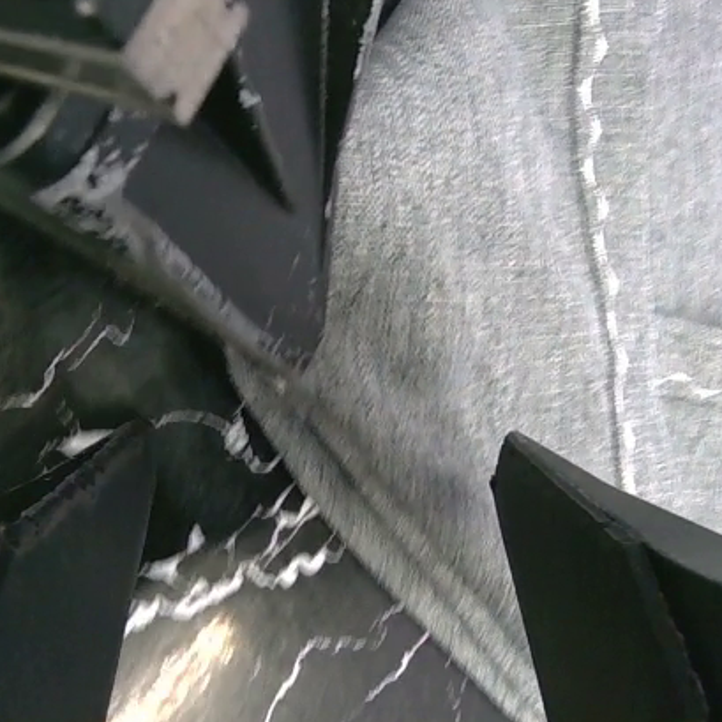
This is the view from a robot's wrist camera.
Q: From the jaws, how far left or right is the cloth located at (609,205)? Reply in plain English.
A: The side offset from the fingertips to the cloth located at (609,205) works out to 9.5cm right.
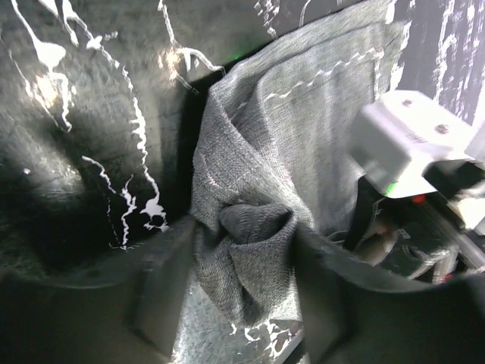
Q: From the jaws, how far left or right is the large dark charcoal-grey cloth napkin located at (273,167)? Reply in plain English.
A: The side offset from the fingertips to the large dark charcoal-grey cloth napkin located at (273,167) works out to 1.5cm right.
